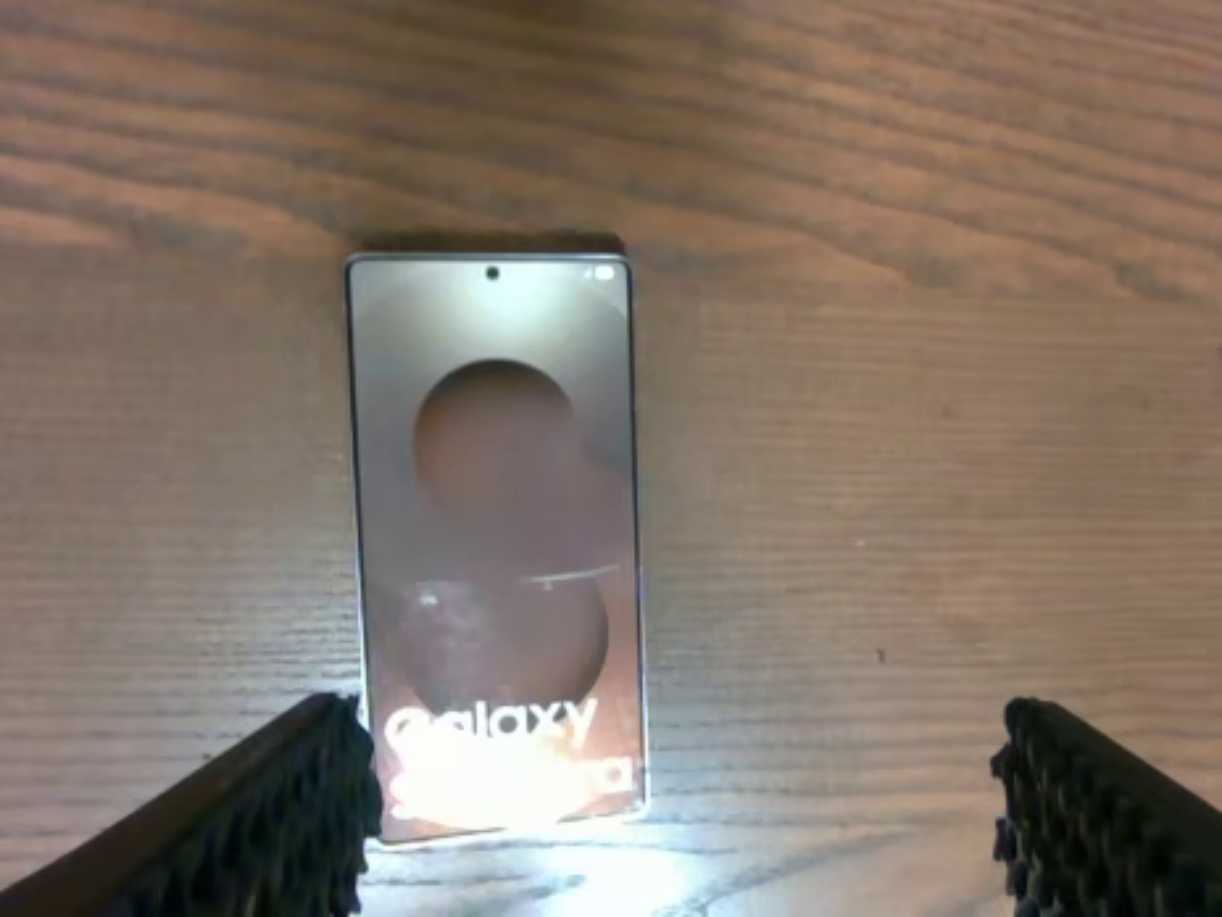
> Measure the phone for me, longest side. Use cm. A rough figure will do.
16 centimeters.
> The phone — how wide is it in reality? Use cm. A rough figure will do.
7 centimeters.
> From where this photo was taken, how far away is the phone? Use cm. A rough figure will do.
23 centimeters.
